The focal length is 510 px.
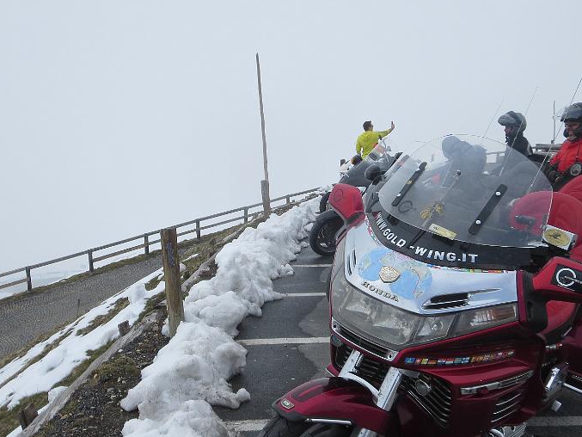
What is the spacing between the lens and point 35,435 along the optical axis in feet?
12.4

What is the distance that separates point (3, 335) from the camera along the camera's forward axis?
13.6 meters

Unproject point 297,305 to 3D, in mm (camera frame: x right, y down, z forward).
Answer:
(79, 1133, 6568)

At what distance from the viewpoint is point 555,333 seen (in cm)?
277

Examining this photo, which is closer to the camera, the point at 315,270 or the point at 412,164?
the point at 412,164

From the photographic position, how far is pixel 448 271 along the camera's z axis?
243 cm

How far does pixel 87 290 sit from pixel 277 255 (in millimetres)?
10305

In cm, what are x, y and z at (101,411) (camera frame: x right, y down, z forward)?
(-150, 154, 403)

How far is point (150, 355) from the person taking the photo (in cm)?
498

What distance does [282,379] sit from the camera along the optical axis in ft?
15.0

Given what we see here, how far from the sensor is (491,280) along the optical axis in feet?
7.90

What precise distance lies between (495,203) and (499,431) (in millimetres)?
1187

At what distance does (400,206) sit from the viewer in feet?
9.62

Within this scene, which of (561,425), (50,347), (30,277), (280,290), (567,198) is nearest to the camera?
(567,198)

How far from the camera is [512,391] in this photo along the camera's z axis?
2.60m

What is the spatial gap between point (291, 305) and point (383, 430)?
4.24 m

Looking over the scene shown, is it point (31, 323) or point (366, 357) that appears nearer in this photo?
point (366, 357)

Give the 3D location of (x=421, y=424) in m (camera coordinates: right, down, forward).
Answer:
(0.67, 1.06, 2.57)

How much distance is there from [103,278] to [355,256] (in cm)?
1664

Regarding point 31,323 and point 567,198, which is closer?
point 567,198

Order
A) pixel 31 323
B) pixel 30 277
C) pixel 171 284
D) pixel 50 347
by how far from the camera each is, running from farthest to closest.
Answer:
pixel 30 277 > pixel 31 323 > pixel 50 347 > pixel 171 284

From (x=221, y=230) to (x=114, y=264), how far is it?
5.03 m

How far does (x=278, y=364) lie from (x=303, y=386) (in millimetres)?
2436
